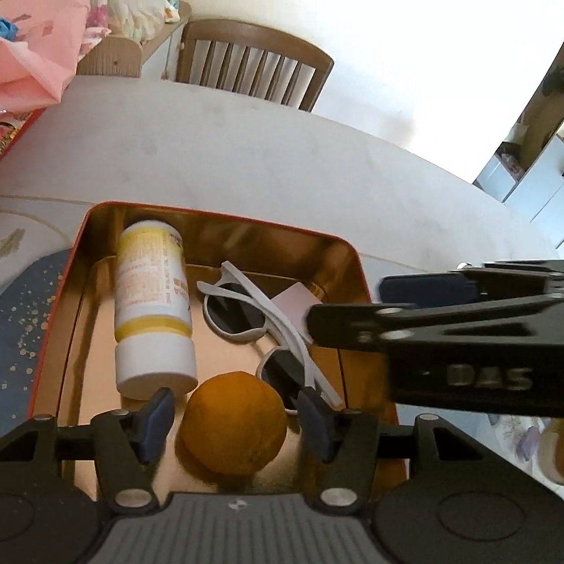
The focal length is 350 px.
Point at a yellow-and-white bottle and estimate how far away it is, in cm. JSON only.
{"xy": [151, 304], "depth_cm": 18.4}
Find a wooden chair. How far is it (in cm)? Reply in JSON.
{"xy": [257, 39], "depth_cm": 80.1}
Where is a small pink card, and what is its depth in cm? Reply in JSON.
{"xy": [294, 299], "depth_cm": 24.9}
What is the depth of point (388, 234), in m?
0.36
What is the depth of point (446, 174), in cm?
52.7
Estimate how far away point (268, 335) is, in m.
0.24
